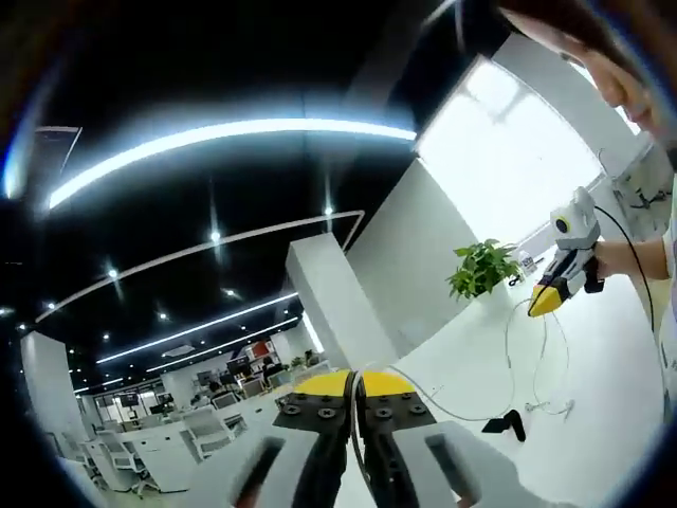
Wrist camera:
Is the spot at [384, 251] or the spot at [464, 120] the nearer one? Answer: spot at [464, 120]
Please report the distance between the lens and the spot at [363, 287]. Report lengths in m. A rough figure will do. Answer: 4.3
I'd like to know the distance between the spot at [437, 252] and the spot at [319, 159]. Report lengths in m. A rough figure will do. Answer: 1.8
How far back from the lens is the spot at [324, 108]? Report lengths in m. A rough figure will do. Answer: 1.8
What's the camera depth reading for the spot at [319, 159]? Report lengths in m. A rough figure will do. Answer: 2.4
